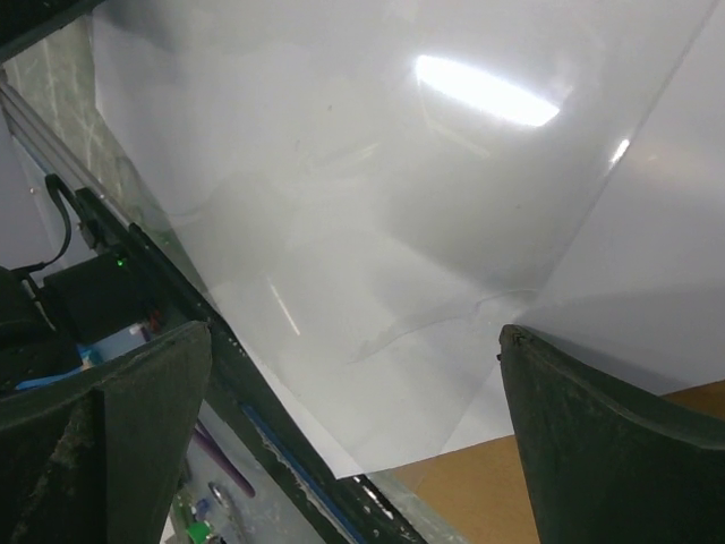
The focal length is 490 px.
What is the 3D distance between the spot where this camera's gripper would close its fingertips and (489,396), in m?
0.061

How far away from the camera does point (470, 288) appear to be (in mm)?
160

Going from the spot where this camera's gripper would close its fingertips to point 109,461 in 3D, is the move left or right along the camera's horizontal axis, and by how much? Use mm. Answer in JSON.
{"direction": "left", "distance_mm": 45}

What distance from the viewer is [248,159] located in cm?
22.6

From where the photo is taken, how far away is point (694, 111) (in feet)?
0.314

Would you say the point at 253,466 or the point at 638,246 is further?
the point at 253,466

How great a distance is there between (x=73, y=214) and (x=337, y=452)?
35.1cm

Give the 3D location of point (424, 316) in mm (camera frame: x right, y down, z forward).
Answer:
(23, 17, 182)

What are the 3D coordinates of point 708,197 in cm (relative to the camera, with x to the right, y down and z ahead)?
(7.2, -1.5, 10.0)

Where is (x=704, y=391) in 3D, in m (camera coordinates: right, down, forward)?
(0.084, 0.029, 0.118)

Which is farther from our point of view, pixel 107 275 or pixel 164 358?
pixel 107 275

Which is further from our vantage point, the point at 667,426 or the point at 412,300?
the point at 412,300

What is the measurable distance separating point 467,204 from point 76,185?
433 mm

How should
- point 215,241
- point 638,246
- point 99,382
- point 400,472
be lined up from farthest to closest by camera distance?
point 215,241 > point 400,472 > point 638,246 > point 99,382

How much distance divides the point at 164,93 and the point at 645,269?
0.793 feet

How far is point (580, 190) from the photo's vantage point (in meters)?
0.119

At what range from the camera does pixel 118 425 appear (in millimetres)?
95

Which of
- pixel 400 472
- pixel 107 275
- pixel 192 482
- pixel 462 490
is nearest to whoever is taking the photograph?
pixel 462 490

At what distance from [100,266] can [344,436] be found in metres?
0.241

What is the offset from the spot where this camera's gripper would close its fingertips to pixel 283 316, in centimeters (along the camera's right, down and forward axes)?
(-4.0, 0.6, 11.8)

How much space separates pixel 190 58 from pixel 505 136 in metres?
0.163

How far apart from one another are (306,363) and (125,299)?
0.636ft

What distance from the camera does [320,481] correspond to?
13.02 inches

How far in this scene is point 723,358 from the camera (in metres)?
0.111

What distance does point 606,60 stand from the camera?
0.103 m

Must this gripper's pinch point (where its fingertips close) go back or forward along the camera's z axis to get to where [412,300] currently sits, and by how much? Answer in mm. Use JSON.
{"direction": "forward", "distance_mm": 34}

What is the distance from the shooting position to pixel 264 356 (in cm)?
31.1
